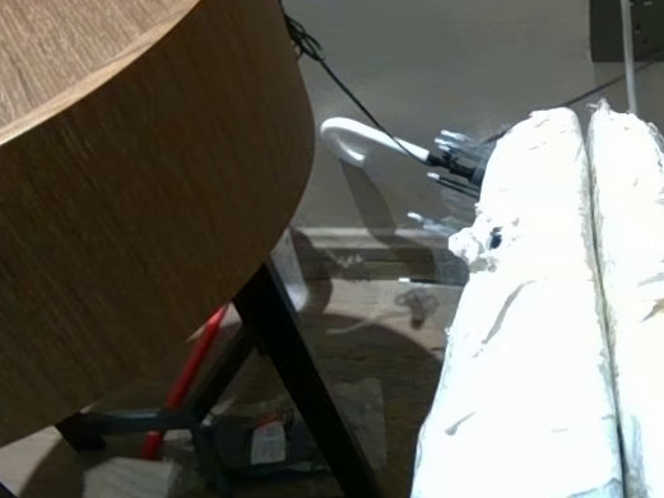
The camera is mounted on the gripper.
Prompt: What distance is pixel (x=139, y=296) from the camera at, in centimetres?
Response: It's roughly 43.2 centimetres from the lens.

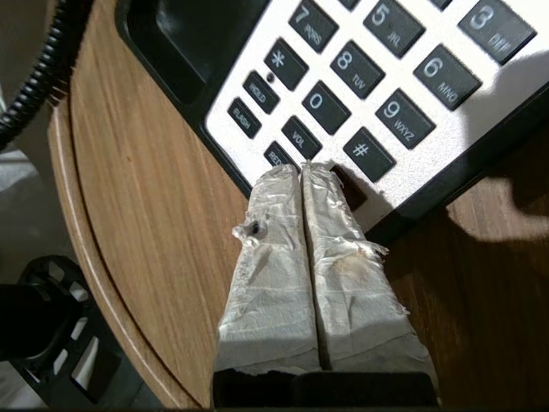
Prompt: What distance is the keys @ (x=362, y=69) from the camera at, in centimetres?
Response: It's roughly 11.6 centimetres from the lens.

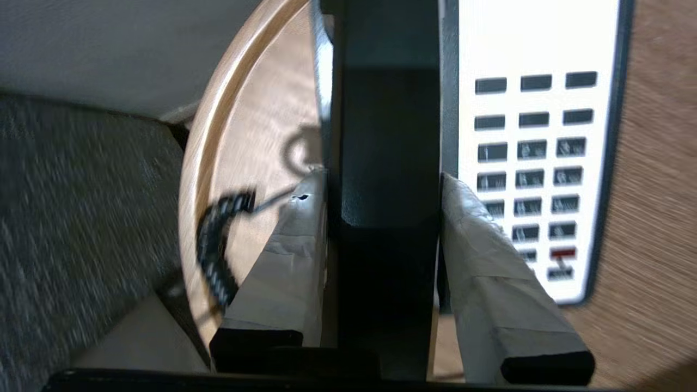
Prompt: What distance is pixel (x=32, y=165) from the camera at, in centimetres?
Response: It's roughly 36.5 centimetres from the lens.

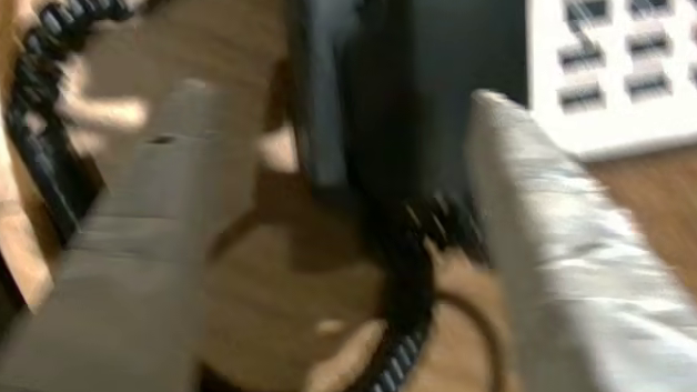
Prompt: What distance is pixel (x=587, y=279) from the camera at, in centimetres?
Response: It's roughly 10.0 centimetres from the lens.

